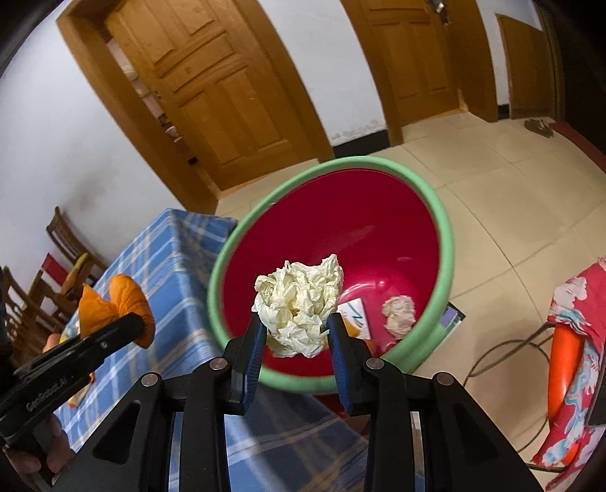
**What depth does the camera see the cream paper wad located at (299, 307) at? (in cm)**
11.1cm from the camera.

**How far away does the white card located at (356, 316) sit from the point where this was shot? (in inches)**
It's about 15.2in away.

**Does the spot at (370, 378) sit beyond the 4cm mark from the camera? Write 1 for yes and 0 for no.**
1

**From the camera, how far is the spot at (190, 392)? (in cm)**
It's 5.9cm away.

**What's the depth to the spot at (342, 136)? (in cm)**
Somewhere near 115.7cm.

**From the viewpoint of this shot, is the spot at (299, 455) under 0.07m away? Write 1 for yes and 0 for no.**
0

